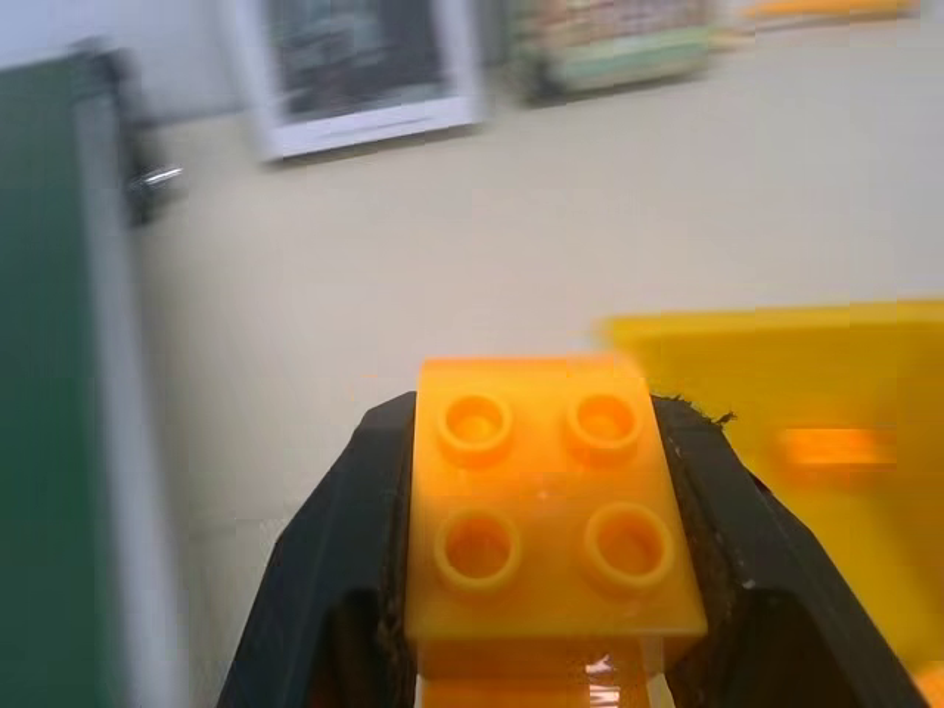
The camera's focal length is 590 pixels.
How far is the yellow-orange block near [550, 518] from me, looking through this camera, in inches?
2.7 in from the camera.

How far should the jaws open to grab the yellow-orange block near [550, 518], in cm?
3.2 cm, roughly.

